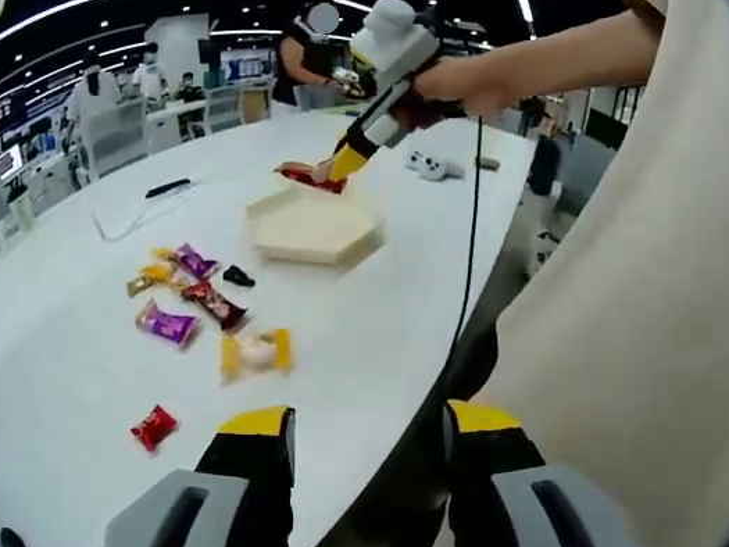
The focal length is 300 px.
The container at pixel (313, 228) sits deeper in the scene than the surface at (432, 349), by 0.159 m.
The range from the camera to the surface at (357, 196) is 0.502 m.
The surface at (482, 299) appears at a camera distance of 0.368 m.
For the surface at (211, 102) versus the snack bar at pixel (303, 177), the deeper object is the surface at (211, 102).
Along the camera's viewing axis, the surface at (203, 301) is 0.303 m out.
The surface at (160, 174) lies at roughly 0.669 m from the camera.
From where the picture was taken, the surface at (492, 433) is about 0.077 m away.
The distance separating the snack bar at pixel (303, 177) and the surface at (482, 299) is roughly 0.272 m.
